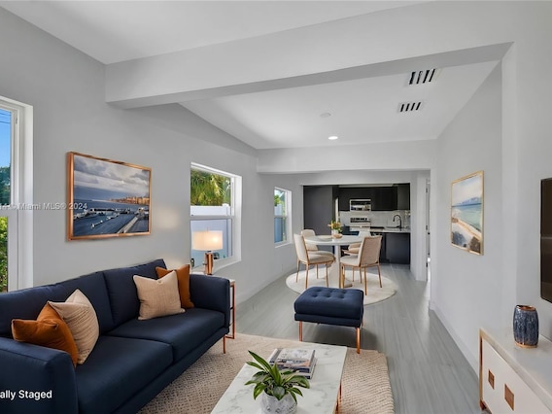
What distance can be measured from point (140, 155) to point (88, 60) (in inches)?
34.0

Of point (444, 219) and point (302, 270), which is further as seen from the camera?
point (302, 270)

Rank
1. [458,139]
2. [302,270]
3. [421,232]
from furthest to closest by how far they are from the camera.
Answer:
1. [302,270]
2. [421,232]
3. [458,139]

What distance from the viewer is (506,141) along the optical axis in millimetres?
1816

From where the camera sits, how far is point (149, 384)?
195 cm

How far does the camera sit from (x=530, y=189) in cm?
167

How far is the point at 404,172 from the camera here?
6916 mm

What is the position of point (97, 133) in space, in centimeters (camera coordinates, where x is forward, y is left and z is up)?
(255, 147, 61)

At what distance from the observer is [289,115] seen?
11.9 feet

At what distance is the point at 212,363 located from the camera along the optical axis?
281 cm

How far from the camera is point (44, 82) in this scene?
216 cm

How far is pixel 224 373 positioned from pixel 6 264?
5.90 ft

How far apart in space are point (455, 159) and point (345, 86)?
166 cm

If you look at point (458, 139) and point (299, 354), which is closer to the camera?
point (299, 354)

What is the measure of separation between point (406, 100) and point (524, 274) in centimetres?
204

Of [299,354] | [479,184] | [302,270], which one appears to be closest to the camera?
[299,354]

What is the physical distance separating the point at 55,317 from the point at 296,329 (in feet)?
8.47

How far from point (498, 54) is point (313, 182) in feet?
19.5

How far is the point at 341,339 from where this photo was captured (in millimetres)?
3396

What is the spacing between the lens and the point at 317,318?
10.6 feet

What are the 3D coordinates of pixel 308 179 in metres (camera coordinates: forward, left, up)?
(7.75, -0.81, 0.69)

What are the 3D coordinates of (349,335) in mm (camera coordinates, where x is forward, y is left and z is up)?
(3506, -827, -1451)
